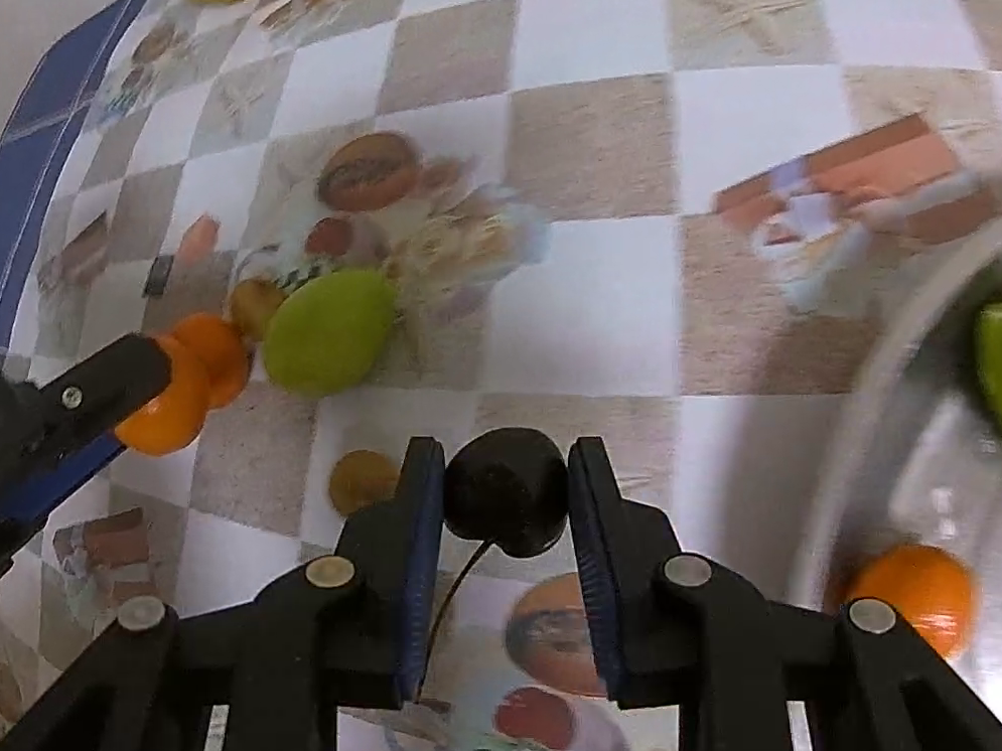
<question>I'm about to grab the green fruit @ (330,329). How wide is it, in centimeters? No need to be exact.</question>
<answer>4 cm</answer>
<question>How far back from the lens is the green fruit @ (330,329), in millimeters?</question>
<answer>203 mm</answer>
